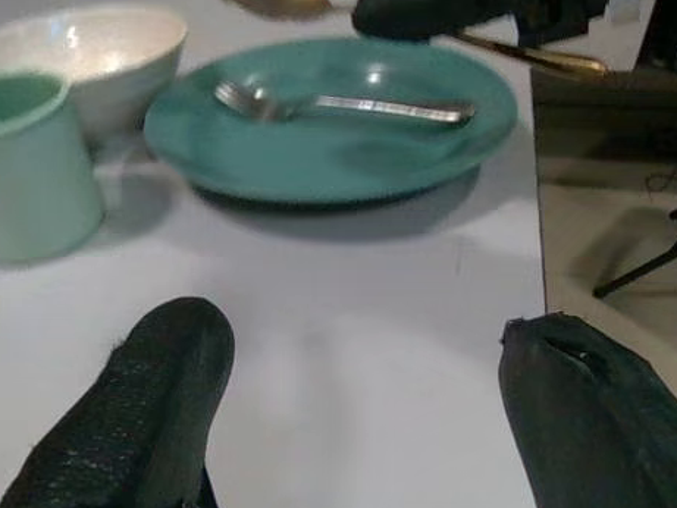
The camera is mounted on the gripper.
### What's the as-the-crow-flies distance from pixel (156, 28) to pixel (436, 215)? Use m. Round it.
0.27 m

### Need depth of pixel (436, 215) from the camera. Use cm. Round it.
33 cm

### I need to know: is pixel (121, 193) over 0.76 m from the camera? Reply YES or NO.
NO

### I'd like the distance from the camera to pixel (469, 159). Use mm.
330 mm

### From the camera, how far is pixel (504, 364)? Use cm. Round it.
10 cm

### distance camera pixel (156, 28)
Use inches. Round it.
18 in

